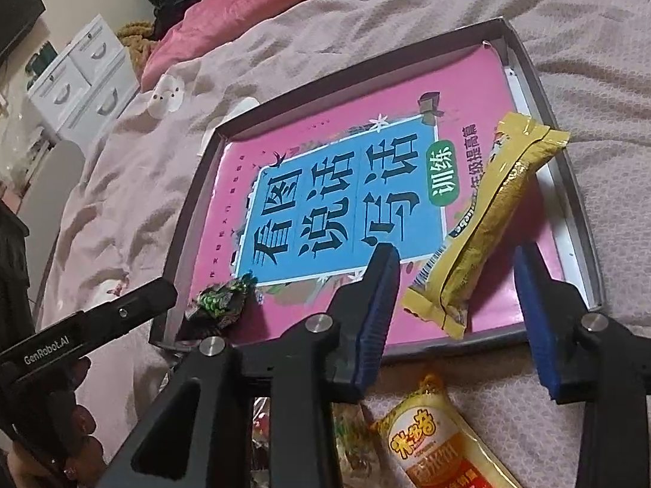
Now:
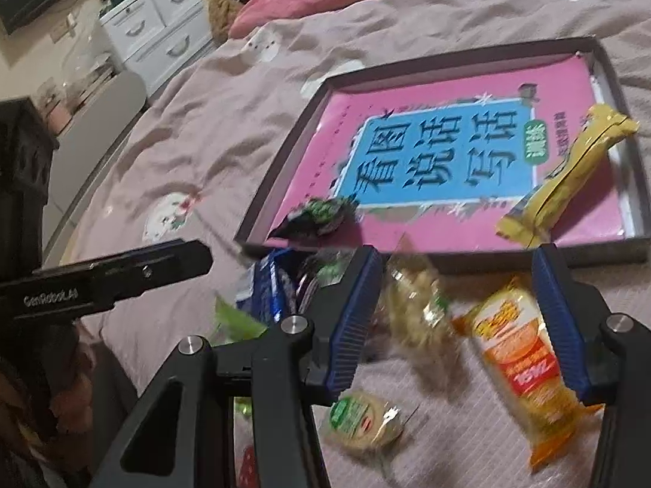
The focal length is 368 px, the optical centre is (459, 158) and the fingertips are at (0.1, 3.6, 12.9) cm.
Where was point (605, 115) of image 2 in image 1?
[522, 129]
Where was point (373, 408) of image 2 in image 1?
out of view
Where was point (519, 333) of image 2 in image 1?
[439, 452]
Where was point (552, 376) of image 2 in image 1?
out of view
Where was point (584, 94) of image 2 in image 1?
[497, 96]
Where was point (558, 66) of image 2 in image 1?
[463, 64]
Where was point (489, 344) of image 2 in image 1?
[408, 463]
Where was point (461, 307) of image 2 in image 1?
[380, 403]
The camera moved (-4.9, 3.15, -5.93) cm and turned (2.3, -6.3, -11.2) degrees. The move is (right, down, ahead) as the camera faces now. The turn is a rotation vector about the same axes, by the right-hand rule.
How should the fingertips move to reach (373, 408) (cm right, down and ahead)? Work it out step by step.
Same point in image 1: out of view, so can't triangulate
Depth ~ 15.6 cm
Right of the camera ~ -4.5 cm
Down from the camera ~ 13.1 cm
Offset = (right, down, depth) - fingertips = (-4.5, 13.1, 15.6) - (0.1, 3.6, 12.9) = (-4.6, 9.5, 2.7) cm
If I closed now, would that point be between the fingertips? no
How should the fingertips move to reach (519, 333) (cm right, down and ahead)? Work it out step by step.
Same point in image 1: (439, 452)
Lens distortion: too large to triangulate
Depth ~ 16.8 cm
Right of the camera ~ 3.0 cm
Down from the camera ~ 8.8 cm
Offset = (right, down, depth) - fingertips = (3.0, 8.8, 16.8) - (0.1, 3.6, 12.9) = (2.9, 5.2, 3.9) cm
If I closed now, would that point be between the fingertips? no
